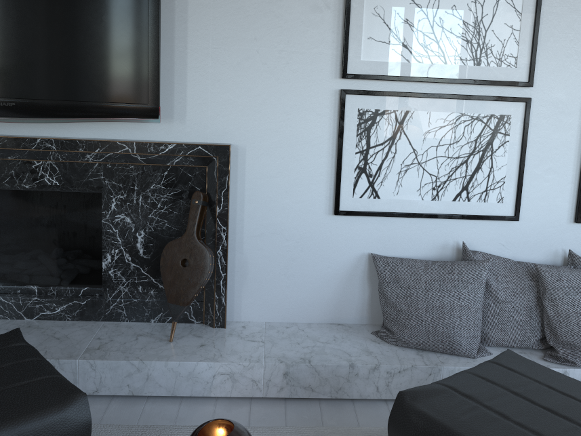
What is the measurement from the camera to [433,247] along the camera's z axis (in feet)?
8.45

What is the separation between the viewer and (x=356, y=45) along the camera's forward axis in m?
2.36

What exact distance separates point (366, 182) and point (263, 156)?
441mm

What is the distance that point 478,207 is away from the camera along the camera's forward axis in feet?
8.29

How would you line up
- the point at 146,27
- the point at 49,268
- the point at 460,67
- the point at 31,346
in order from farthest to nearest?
the point at 49,268
the point at 460,67
the point at 146,27
the point at 31,346

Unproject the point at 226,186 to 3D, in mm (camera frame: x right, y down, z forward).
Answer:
(-255, -128, 2411)

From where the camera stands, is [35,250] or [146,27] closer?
[146,27]

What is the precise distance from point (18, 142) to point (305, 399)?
4.86ft

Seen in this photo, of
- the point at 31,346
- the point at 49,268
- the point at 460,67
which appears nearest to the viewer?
the point at 31,346

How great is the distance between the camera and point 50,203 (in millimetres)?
2495

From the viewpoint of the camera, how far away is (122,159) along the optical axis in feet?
7.88

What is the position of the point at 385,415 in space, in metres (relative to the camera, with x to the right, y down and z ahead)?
(0.35, 0.71, 2.23)

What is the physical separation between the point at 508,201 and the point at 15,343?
1.92m

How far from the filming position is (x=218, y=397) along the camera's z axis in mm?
2308

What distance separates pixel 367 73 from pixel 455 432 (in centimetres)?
142

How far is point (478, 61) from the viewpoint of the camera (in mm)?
2388

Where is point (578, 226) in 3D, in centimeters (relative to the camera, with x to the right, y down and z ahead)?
(124, 4, 257)

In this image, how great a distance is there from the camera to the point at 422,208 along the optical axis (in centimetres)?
252

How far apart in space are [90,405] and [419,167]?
1554 millimetres

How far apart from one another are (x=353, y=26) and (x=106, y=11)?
37.3 inches

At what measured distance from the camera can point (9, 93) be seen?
2.27 m
